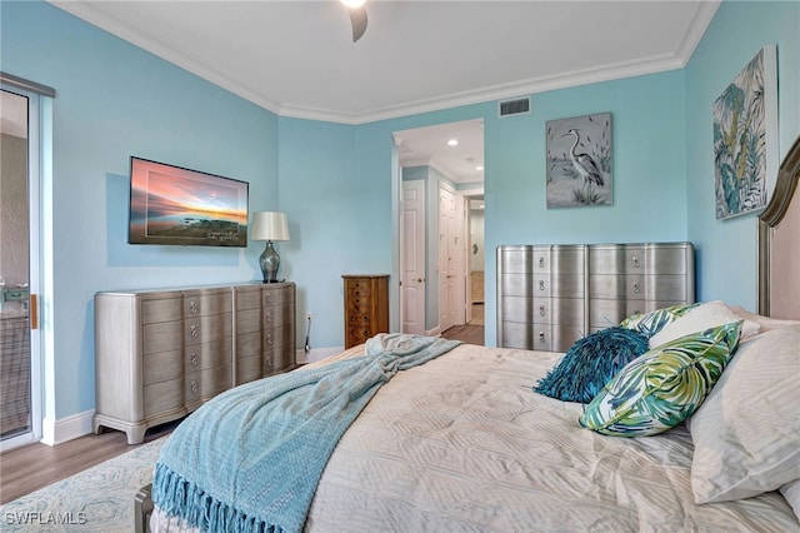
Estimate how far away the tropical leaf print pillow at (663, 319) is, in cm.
166.2
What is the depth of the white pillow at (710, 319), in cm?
140.0
